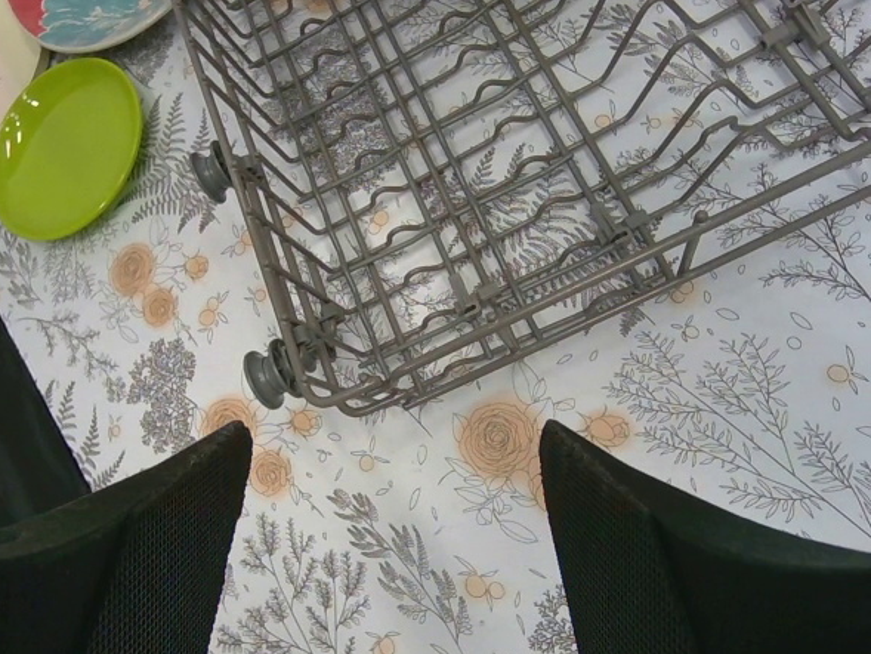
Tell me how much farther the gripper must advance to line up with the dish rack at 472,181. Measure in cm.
Around 22.1 cm forward.
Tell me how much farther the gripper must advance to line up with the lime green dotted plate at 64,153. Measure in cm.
Around 33.6 cm forward.
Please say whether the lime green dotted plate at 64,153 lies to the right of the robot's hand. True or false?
False
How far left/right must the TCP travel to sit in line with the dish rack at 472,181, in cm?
For the dish rack at 472,181: 4.4 cm right.
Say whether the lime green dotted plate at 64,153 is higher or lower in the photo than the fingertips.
In the photo, the lime green dotted plate at 64,153 appears higher than the fingertips.
